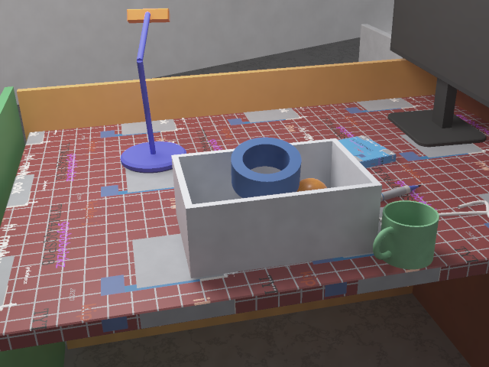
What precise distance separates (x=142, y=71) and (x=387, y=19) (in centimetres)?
514.8

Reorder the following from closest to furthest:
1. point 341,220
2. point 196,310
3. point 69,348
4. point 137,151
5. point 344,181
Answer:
point 196,310 < point 341,220 < point 344,181 < point 137,151 < point 69,348

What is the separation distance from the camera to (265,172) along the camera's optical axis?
1.043 m

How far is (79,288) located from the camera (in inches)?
33.87

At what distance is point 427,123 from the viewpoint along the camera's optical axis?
4.689 feet

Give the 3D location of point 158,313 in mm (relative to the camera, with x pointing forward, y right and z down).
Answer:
(814, -121, 183)

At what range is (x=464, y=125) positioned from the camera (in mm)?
1414

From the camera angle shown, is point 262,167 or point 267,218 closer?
point 267,218

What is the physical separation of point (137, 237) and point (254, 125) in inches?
22.64

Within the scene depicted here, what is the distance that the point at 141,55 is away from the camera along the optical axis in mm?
1131

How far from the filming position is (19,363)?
114.4cm

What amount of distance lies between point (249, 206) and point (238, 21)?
4159 mm

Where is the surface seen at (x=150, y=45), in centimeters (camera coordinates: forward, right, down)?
(438.2, -71.4, -104.4)

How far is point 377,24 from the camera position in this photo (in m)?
5.738

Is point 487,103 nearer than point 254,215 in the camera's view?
No

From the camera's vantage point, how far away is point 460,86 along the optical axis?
1.276 m

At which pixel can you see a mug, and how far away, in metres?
(406, 238), 0.866 metres

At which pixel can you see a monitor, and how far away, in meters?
(447, 56), 1.320 meters

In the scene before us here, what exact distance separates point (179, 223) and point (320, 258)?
255 mm
